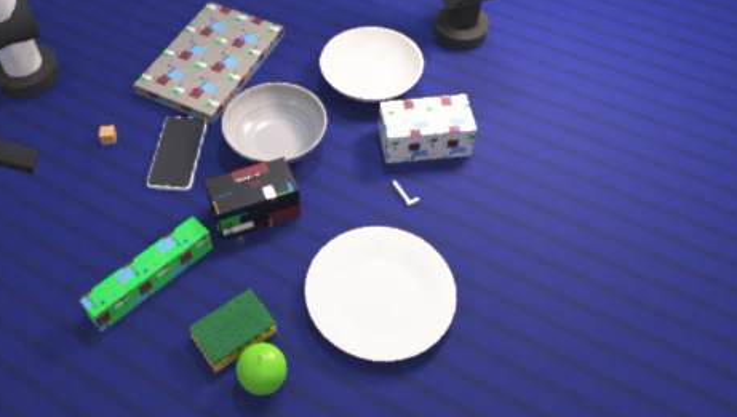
What's the depth to point (48, 53)? Tell me briefly.
Around 126.1 centimetres.
Give me the depth of the box near (253, 198). Answer in a sentence.
The camera is 106.0 centimetres from the box near (253, 198).
Give the depth of point (270, 39) relative to the camera. Tell me briefly.
131.7 centimetres or so.
camera to the phone near (178, 154) distance pls
Tell me briefly.
117.8 centimetres or so.
What's the distance from my viewpoint to point (51, 79)? Tell me briefly.
About 125.0 centimetres.
